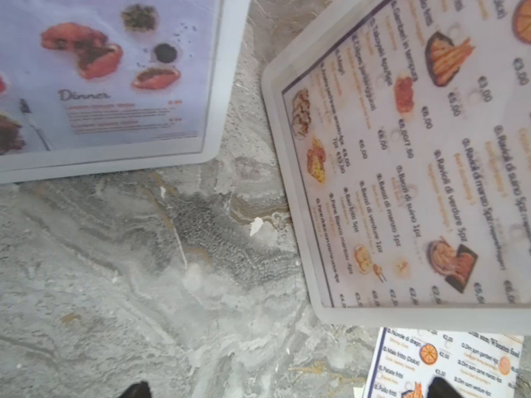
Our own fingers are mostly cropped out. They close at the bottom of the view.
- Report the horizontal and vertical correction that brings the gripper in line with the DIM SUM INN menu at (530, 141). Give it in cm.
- 8.7 centimetres right / 5.1 centimetres up
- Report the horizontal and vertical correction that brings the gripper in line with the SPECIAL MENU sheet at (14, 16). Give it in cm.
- 8.8 centimetres left / 8.8 centimetres up
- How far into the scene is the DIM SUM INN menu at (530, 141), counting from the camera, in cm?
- around 12.1 centimetres
